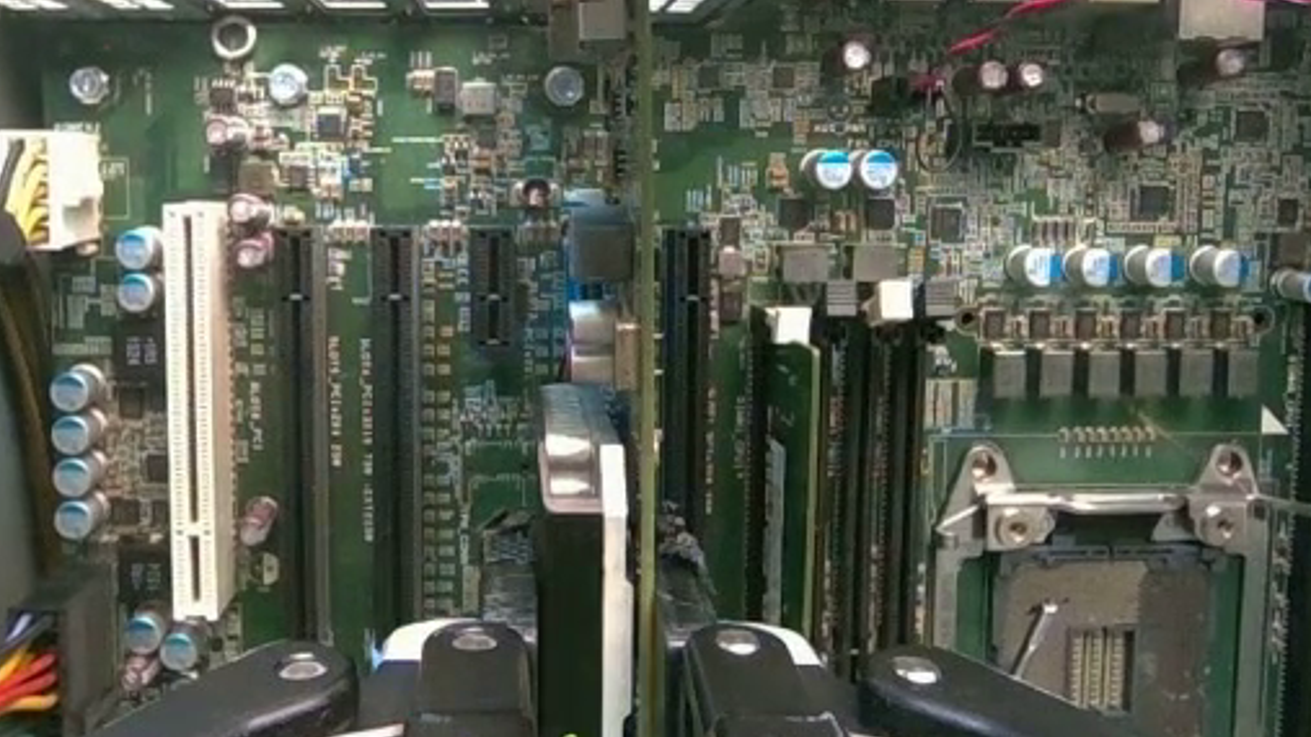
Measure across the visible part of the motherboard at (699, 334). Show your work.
Real size ≈ 27.3 cm
Edges: (59, 289), (1300, 378)
Size in the image = sqrt((1300 - 59)^2 + (378 - 289)^2) = 1244 px
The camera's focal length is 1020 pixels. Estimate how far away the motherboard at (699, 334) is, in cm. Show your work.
Distance from the camera = focal length * real size / size in the image = 1020 * 27.3 / 1244 = 22.4 cm
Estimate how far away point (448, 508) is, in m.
0.22
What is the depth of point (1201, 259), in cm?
21.8
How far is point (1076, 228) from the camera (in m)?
0.22
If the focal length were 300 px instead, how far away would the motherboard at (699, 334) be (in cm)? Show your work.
Distance from the camera = focal length * real size / size in the image = 300 * 27.3 / 1244 = 6.6 cm
